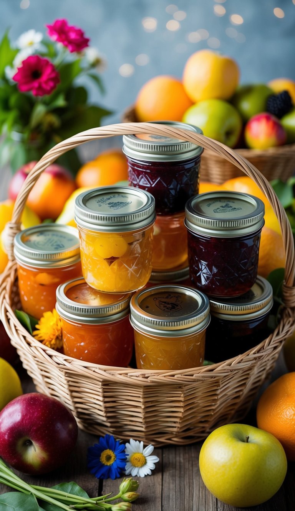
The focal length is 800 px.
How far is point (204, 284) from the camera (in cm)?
73.9
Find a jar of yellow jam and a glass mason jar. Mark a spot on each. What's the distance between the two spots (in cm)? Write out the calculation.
Jar of yellow jam: at (116, 237), depth: about 70.3 cm
Glass mason jar: at (224, 242), depth: about 71.2 cm
Gap in the image plane: about 9.5 cm
Depth gap = 71.2 - 70.3 = 0.9 cm
Straight-line distance = sqrt(gap in the image plane^2 + depth gap^2) = sqrt(9.5^2 + 0.9^2) = 9.5 cm
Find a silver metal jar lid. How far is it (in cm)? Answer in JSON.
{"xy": [162, 145], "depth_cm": 72.6}
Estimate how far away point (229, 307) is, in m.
0.735
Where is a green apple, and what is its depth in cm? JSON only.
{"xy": [242, 465], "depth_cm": 66.1}
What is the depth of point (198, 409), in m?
0.727
